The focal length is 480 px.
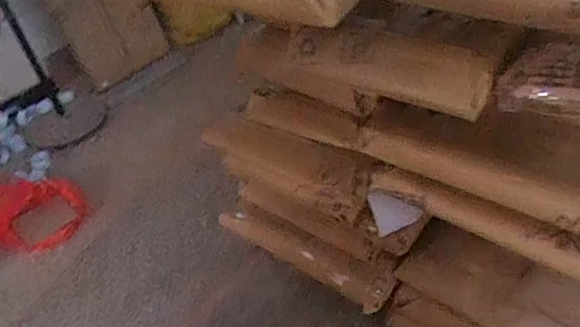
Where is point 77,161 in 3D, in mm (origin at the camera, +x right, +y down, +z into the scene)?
(-1156, -9, 2629)

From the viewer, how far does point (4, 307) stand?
1.562 m

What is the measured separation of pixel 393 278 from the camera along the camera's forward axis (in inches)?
52.06

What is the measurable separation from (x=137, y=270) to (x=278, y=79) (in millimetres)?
938

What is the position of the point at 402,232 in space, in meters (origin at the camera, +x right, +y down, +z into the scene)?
(0.290, 0.177, 1.248)

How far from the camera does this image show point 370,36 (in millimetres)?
724

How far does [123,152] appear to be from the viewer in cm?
273.6

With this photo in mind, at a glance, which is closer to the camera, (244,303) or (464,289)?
(464,289)

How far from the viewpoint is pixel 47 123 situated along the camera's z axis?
7.799ft

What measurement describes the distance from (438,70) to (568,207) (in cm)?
36.5

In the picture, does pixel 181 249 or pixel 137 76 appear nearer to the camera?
pixel 181 249

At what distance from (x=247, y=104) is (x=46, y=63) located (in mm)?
1320

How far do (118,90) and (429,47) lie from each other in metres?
2.095

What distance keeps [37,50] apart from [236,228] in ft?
4.142

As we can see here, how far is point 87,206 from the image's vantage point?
200.2cm

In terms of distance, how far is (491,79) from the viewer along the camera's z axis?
0.665 metres

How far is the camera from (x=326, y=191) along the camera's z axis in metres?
1.128

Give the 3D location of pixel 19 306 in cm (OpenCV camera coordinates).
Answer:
(-88.8, 47.0, 159.0)

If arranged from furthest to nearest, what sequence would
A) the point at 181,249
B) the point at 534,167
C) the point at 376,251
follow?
the point at 181,249
the point at 376,251
the point at 534,167

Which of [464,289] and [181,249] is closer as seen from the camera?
[464,289]

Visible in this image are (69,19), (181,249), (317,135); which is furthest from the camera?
(69,19)

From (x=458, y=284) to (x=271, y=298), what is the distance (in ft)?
1.814

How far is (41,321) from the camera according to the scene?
157.7cm
